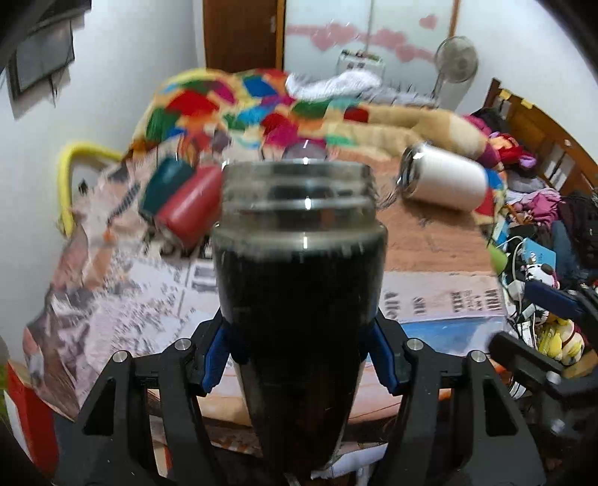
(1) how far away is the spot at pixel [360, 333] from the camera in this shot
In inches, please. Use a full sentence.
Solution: The range from the camera to the spot at pixel [360, 333] is 3.1 inches.
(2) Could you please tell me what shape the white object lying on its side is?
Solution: It is roughly cylindrical.
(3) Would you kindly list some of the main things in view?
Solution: Flask, cups, patterned cloth, newspaper, fan, clothes
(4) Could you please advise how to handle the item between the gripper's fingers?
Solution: Grip it firmly and keep it upright.
